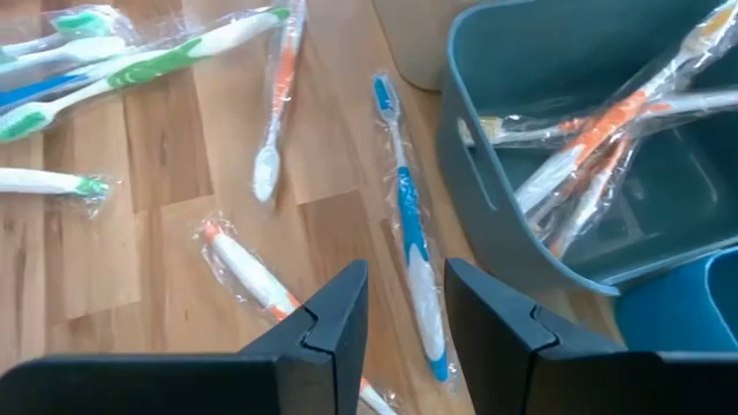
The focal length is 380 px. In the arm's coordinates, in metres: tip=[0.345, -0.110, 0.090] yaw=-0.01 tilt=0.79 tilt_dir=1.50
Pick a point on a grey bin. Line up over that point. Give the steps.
Grey bin: pixel (507, 225)
Spot straight below the gripper: (383, 320)
Offset right in the image: about 0.048 m
Offset up in the image: about 0.030 m
Image right, in the arm's axes = (cos(yaw), sin(yaw)) = (cos(-0.01), sin(-0.01)) = (1.000, -0.010)
Image up, in the arm's axes = (-sin(yaw), cos(yaw)) = (0.010, 1.000)
Move = offset right * image right + offset up * image up = 0.048 * (1.000, -0.010) + 0.030 * (0.010, 1.000) = (0.048, 0.030) m
Goal = tip + move = (0.345, -0.110) + (0.048, 0.030) = (0.393, -0.080) m
Distance to move = sqrt(0.048^2 + 0.030^2) = 0.057 m
Lined up to begin with (within 0.02 m)? 0.057 >= 0.02, so no
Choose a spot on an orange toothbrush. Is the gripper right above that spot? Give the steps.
Orange toothbrush: pixel (249, 271)
Spot straight below the gripper: (383, 320)
Offset right in the image: about -0.070 m
Offset up in the image: about 0.021 m
Image right, in the arm's axes = (cos(yaw), sin(yaw)) = (cos(-0.01), sin(-0.01)) = (1.000, -0.010)
Image up, in the arm's axes = (-sin(yaw), cos(yaw)) = (0.010, 1.000)
Move = offset right * image right + offset up * image up = -0.070 * (1.000, -0.010) + 0.021 * (0.010, 1.000) = (-0.070, 0.022) m
Goal = tip + move = (0.345, -0.110) + (-0.070, 0.022) = (0.275, -0.088) m
Distance to move = sqrt((-0.070)^2 + 0.022^2) = 0.073 m
Lined up (within 0.02 m)? 0.073 >= 0.02, so no
